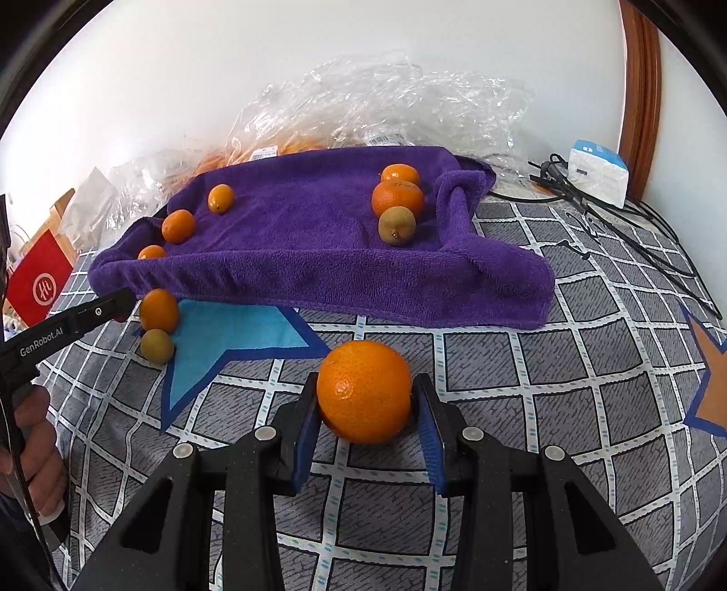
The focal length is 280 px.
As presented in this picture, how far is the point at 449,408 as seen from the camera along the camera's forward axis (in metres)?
0.09

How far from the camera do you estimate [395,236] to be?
0.18 metres

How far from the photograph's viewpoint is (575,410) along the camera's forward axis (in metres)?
0.10

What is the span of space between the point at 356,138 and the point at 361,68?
0.515 ft

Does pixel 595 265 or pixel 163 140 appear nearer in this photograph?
pixel 595 265

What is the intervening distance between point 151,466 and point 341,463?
0.11 m

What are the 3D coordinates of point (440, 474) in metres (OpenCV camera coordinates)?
(0.020, 0.046, 0.066)

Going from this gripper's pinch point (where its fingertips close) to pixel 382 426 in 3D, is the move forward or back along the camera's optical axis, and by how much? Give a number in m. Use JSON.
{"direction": "back", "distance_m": 0.036}

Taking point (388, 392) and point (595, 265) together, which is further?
point (595, 265)

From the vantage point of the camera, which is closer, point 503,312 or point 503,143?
point 503,312

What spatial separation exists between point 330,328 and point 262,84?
46.7 cm

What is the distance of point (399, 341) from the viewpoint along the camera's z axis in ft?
0.48

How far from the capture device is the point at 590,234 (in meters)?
0.20

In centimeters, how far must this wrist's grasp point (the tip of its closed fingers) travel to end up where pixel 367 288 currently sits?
5.1

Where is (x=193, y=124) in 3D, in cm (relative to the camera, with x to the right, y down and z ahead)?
(-35.3, -37.2, 38.7)

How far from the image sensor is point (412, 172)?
0.23 m

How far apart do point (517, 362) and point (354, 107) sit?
393 millimetres

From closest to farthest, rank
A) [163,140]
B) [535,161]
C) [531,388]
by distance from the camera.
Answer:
[531,388], [535,161], [163,140]

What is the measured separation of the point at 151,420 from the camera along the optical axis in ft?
0.39

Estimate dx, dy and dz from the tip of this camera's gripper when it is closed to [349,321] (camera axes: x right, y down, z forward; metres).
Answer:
(-0.012, -0.030, 0.030)

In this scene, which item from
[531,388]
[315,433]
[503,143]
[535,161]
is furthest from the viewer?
[535,161]

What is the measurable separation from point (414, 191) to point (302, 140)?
249mm

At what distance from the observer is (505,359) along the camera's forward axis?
0.427ft

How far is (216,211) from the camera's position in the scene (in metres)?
0.26

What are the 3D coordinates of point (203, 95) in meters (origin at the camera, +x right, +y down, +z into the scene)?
(-0.314, -0.407, 0.343)

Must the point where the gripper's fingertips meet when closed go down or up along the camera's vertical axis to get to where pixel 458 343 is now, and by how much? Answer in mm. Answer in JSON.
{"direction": "up", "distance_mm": 18}

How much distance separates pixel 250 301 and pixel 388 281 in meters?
0.09
